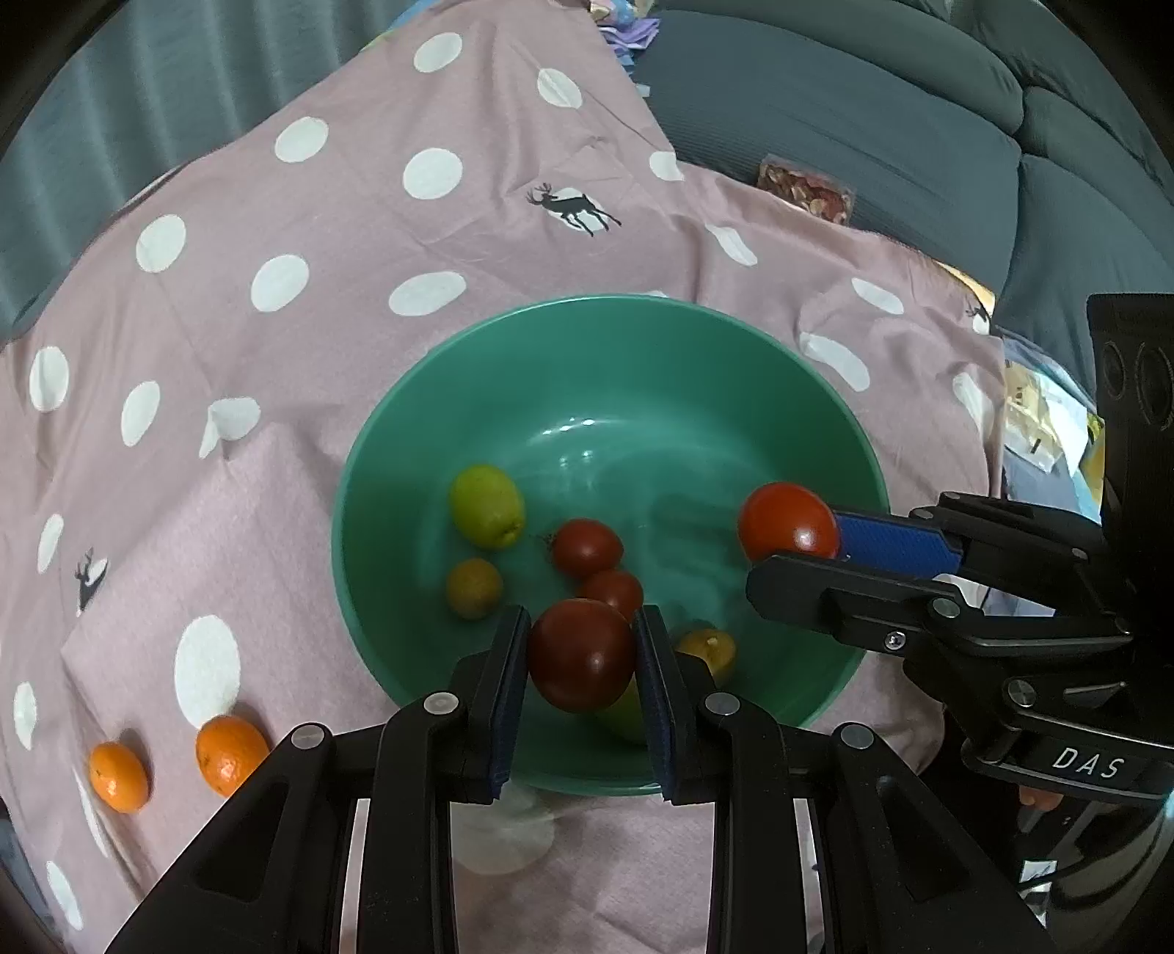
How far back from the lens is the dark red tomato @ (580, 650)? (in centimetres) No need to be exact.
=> The dark red tomato @ (580, 650) sits about 10 centimetres away.
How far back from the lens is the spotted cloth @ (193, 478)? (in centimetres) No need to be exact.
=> The spotted cloth @ (193, 478) sits about 23 centimetres away.
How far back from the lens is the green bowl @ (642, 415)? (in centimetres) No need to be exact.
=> The green bowl @ (642, 415) sits about 24 centimetres away.
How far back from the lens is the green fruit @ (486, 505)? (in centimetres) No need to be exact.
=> The green fruit @ (486, 505) sits about 20 centimetres away.
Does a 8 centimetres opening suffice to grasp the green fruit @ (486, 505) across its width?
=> yes
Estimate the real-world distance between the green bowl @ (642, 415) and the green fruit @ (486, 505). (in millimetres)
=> roughly 100 millimetres
